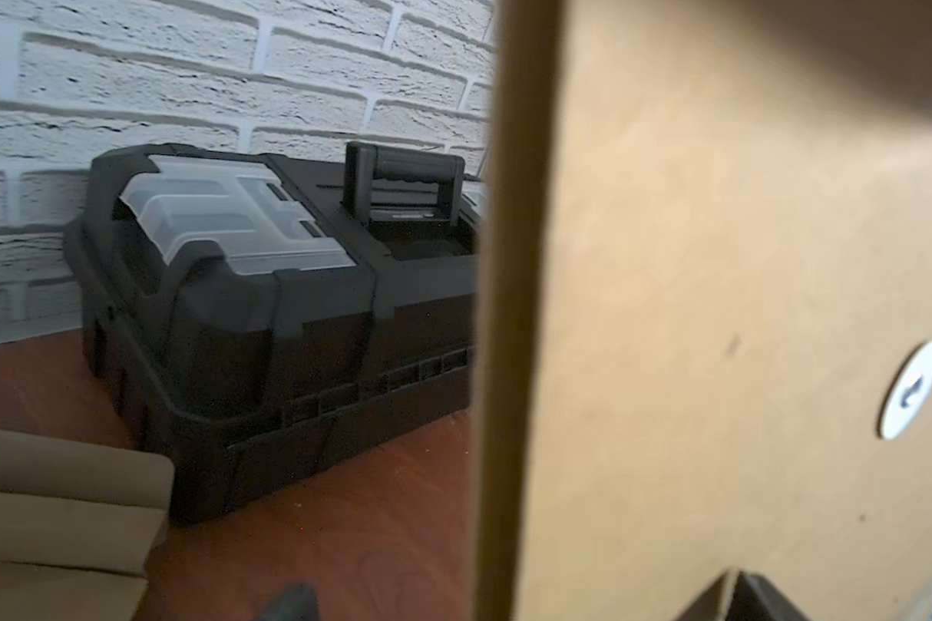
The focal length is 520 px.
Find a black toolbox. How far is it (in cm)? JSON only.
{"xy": [278, 279], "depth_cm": 30.3}
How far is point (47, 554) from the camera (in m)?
0.275
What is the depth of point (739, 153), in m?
0.063
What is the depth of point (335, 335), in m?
0.331
